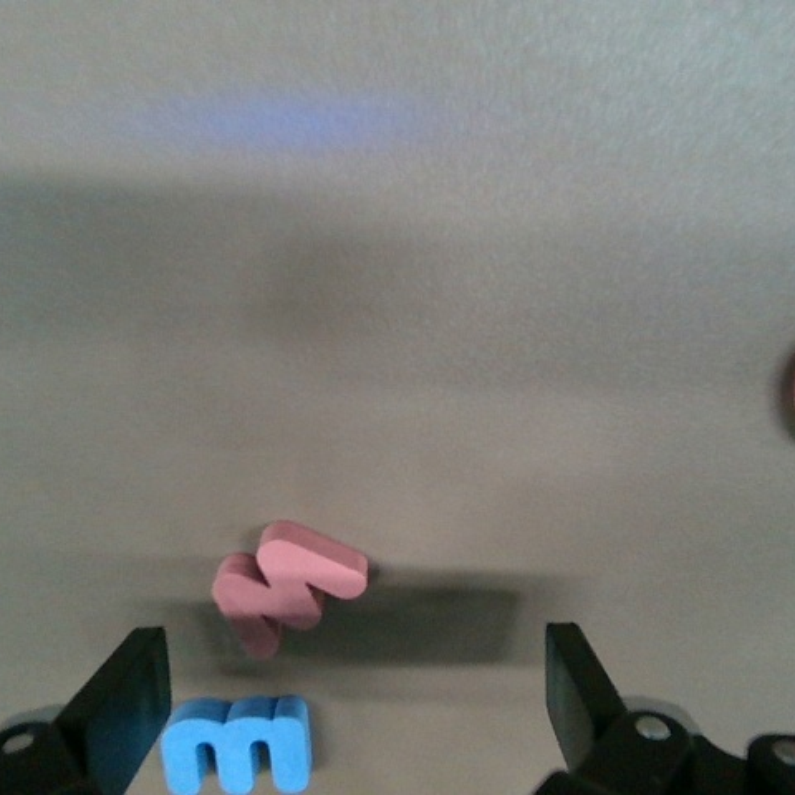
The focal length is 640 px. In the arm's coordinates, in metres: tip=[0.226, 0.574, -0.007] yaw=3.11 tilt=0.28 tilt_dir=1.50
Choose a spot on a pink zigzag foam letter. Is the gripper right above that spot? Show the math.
Pink zigzag foam letter: at (277, 588)
Spot straight below the gripper: (358, 633)
Offset right in the picture ≈ -0.017 m
Offset up in the picture ≈ 0.023 m
Picture right, in the arm's axes = (cos(yaw), sin(yaw)) = (cos(3.11), sin(3.11)) = (-1.000, 0.032)
Picture up, in the arm's axes = (-sin(yaw), cos(yaw)) = (-0.032, -1.000)
Move = offset right * picture right + offset up * picture up = -0.017 * (-1.000, 0.032) + 0.023 * (-0.032, -1.000) = (0.016, -0.024) m
Target = tip + move = (0.226, 0.574) + (0.016, -0.024) = (0.242, 0.550) m
Distance to move = sqrt(0.016^2 + (-0.024)^2) = 0.029 m
Lined up (within 0.02 m)? 0.029 >= 0.02, so no
